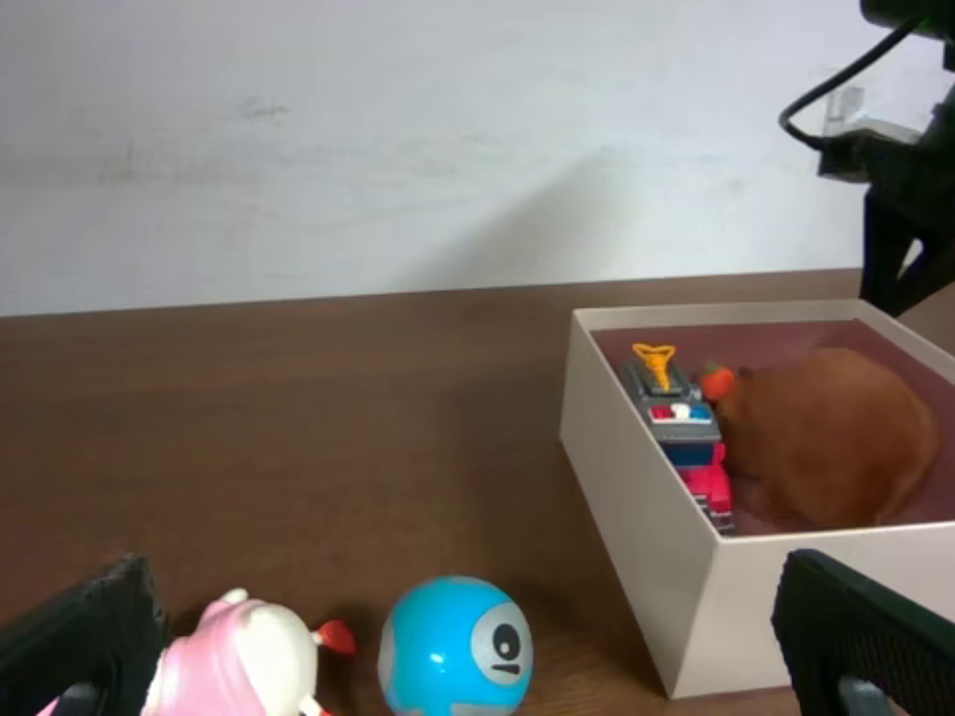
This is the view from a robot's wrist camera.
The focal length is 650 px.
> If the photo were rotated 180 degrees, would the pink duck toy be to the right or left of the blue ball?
right
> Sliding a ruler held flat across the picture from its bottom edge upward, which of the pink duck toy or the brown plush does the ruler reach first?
the pink duck toy
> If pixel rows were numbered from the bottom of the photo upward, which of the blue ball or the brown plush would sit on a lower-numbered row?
the blue ball
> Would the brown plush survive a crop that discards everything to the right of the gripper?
no
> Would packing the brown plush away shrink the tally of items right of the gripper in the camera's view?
yes
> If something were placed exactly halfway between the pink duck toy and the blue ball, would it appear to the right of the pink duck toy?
yes
